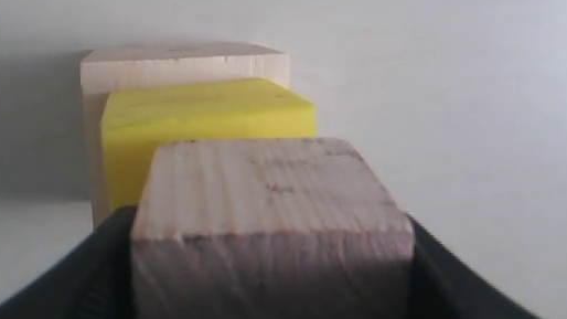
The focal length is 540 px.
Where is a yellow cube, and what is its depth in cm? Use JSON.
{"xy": [147, 118], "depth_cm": 15.3}
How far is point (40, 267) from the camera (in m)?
0.29
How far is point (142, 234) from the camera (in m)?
0.09
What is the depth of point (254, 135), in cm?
15.4
